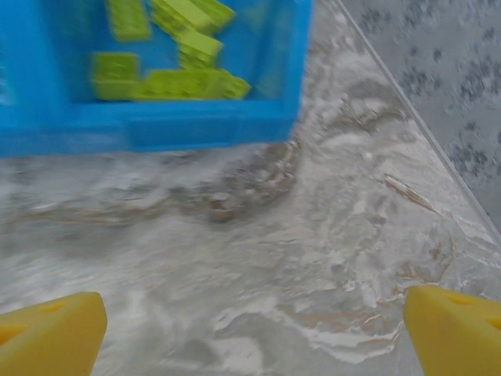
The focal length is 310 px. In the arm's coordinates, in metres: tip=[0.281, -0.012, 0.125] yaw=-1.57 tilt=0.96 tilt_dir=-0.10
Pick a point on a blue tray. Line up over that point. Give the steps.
Blue tray: at (51, 113)
Where the gripper would land: (229, 333)
Offset right in the image ≈ -0.107 m
Offset up in the image ≈ 0.106 m
Image right, in the arm's axes = (cos(yaw), sin(yaw)) = (cos(-1.57), sin(-1.57)) = (0.001, -1.000)
Image up, in the arm's axes = (-sin(yaw), cos(yaw)) = (1.000, 0.001)
Move = offset right * image right + offset up * image up = -0.107 * (0.001, -1.000) + 0.106 * (1.000, 0.001) = (0.106, 0.107) m
Goal = tip + move = (0.281, -0.012) + (0.106, 0.107) = (0.387, 0.095) m
Length of the move = sqrt(0.106^2 + 0.107^2) = 0.151 m
Lined up before the move (within 0.02 m)? 0.151 >= 0.02, so no
